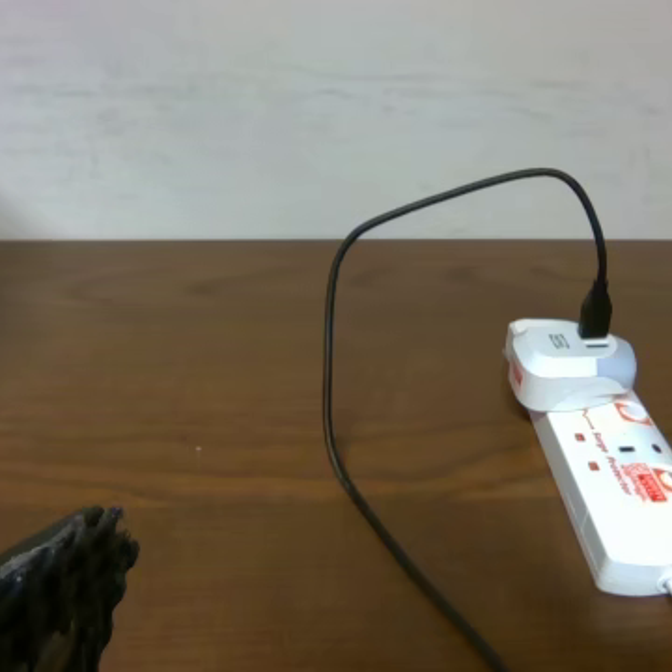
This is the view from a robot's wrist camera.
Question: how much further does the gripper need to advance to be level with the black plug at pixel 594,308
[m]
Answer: 0.248 meters from the fingertips.

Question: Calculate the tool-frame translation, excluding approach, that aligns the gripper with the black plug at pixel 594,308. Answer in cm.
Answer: It's 10.6 centimeters to the right and 6.0 centimeters down in the gripper's frame.

